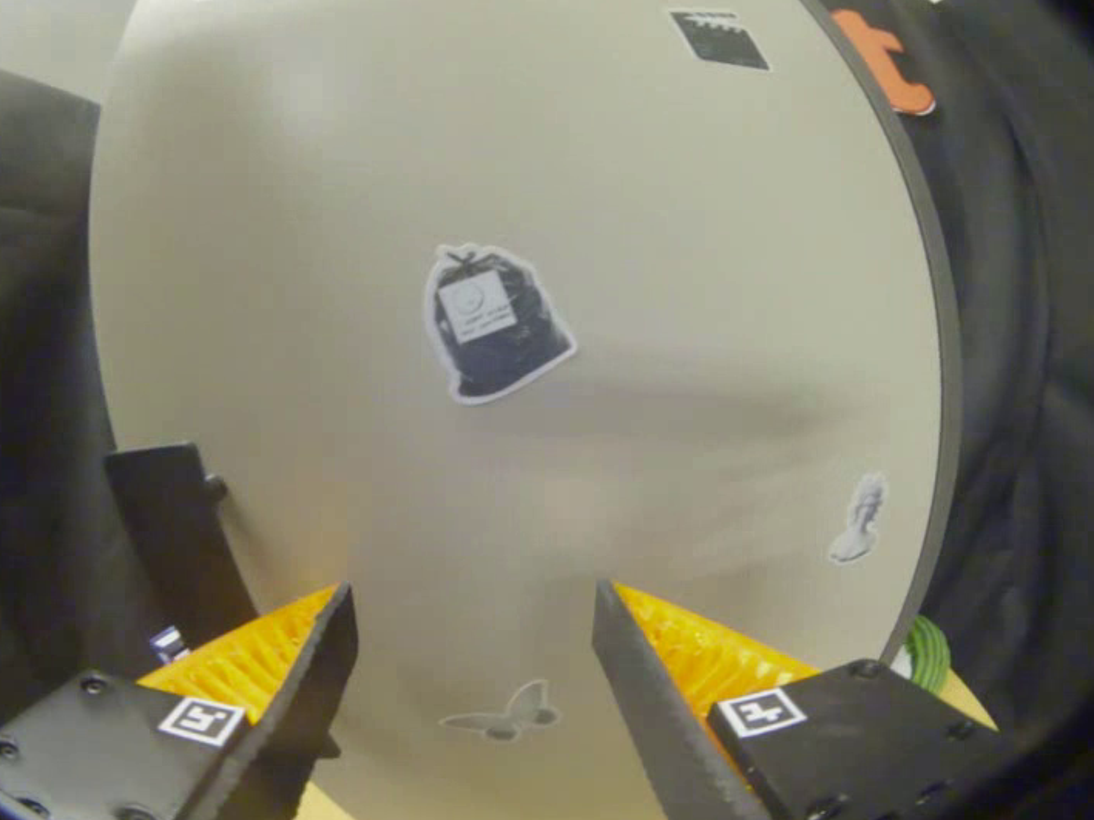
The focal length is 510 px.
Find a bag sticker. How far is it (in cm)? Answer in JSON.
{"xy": [502, 337], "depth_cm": 14.5}
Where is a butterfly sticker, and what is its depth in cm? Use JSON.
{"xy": [528, 712], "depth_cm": 15.1}
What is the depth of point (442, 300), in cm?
14.4
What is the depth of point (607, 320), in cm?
14.6
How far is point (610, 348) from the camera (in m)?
0.147
